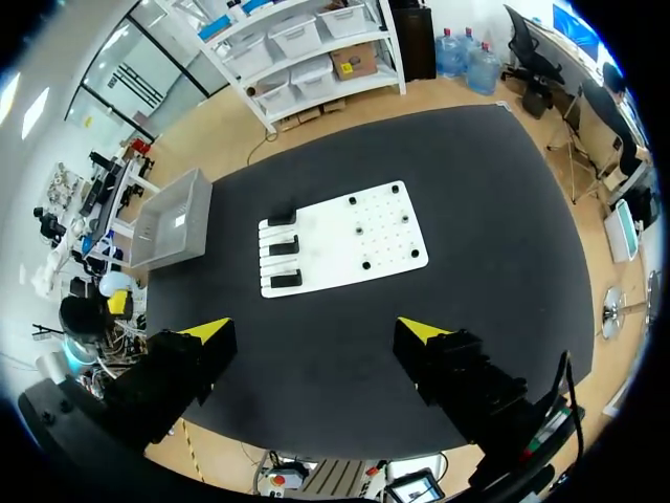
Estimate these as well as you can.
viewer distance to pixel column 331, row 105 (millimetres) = 1519
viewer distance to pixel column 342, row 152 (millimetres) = 442
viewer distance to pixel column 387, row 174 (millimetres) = 391
